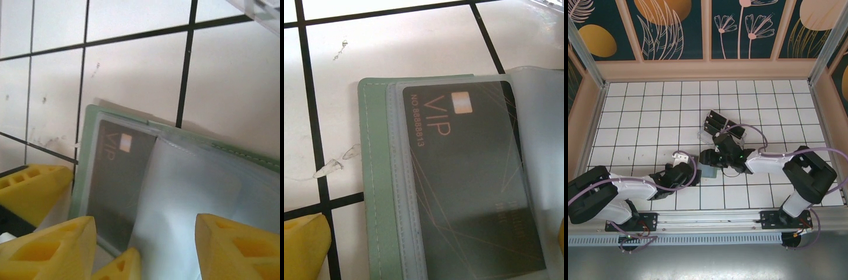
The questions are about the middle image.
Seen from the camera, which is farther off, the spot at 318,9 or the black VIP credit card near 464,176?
the spot at 318,9
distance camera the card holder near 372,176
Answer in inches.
3.9 in
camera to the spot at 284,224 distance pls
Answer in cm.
8.5 cm
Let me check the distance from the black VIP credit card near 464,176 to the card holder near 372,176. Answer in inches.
1.5 in
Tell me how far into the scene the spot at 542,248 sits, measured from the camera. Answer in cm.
8.9 cm
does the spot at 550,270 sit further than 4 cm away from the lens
yes
